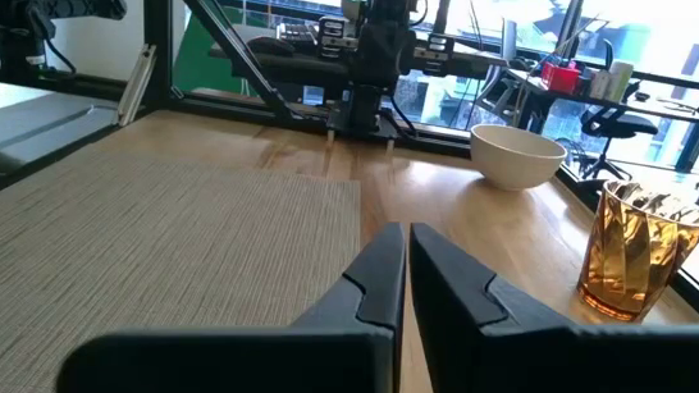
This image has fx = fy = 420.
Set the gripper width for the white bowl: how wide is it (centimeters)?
13.1
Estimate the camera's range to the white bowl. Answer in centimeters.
61.8
